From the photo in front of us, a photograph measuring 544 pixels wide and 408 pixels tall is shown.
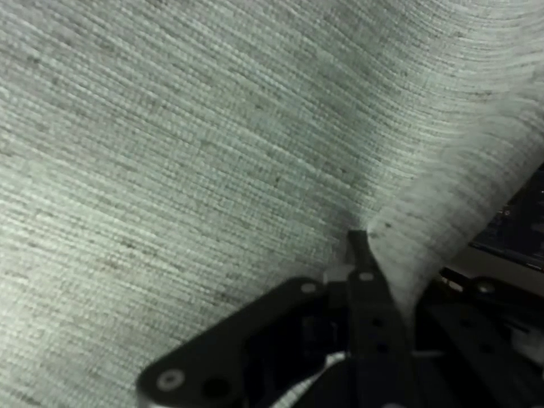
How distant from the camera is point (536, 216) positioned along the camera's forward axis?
1.202 metres

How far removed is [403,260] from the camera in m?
0.136

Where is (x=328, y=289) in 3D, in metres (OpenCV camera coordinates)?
(0.017, 0.026, 0.128)

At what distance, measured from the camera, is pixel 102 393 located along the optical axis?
6.05 inches

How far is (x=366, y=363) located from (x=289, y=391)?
0.128 feet

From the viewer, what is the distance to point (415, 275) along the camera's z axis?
126 millimetres

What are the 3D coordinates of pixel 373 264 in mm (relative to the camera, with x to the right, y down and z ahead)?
(33, 20, 135)

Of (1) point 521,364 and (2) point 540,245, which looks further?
(2) point 540,245

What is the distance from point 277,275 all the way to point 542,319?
0.302 ft

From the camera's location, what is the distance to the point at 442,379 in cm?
8.7

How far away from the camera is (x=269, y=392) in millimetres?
109

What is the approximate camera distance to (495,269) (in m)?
1.294

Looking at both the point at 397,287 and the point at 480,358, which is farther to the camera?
the point at 397,287

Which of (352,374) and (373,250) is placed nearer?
(352,374)

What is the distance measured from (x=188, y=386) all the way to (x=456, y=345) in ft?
0.188

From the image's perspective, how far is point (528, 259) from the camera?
117.7cm

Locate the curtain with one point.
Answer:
(179,158)

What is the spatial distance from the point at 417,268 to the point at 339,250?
44mm

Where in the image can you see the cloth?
(434,221)
